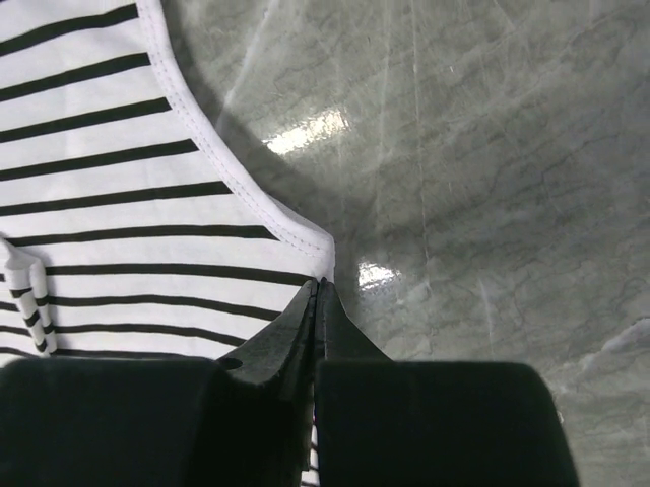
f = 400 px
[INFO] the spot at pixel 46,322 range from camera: 0.23m
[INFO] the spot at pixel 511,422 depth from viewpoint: 0.03m
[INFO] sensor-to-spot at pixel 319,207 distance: 0.17m
